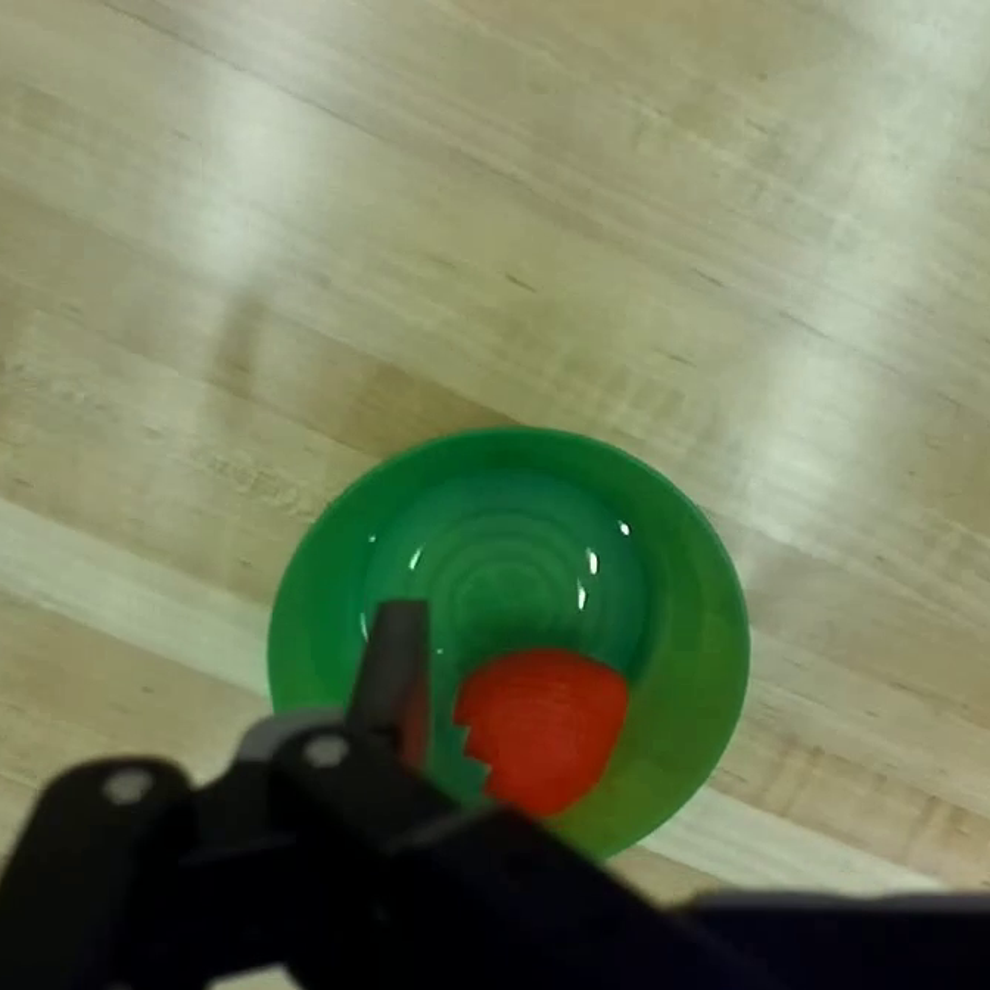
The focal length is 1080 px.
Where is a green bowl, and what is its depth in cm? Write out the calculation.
Position in the image: (514, 525)
Endpoints: (319, 517), (736, 721)
Span in pixels = sqrt((736 - 319)^2 + (721 - 517)^2) = 464 px
True span: about 12.5 cm
Depth = focal length * true span / span in pixels = 1080 * 12.5 / 464 = 29.1 cm
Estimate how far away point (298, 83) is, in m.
0.28
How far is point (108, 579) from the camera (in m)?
0.31
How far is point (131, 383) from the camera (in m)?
0.29
